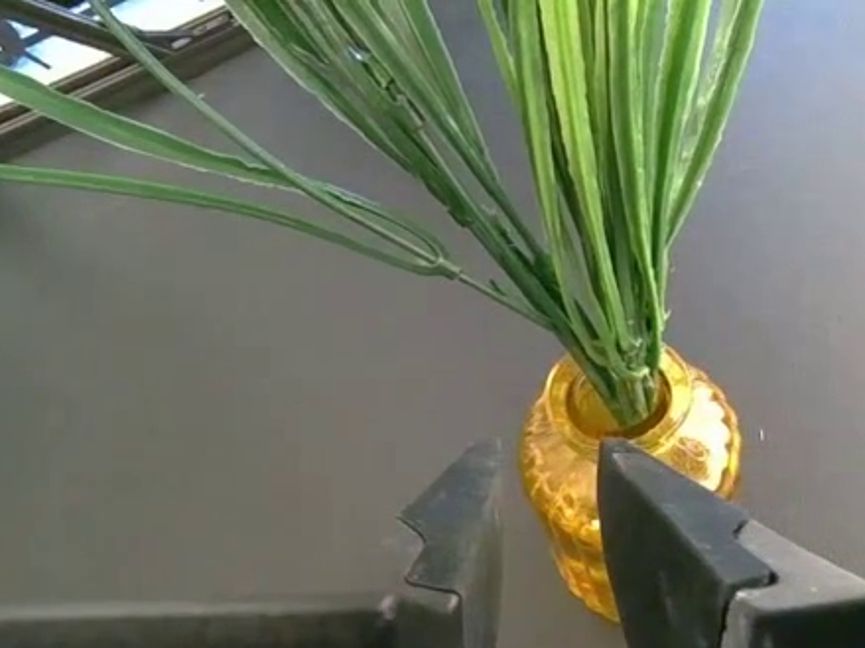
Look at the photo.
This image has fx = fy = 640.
forward distance from the jaw tips along the gripper's pointing direction to the yellow vase at [690, 434]: 4.4 centimetres.
the yellow vase at [690, 434] lateral position vs fingertips: 3.5 centimetres to the right.
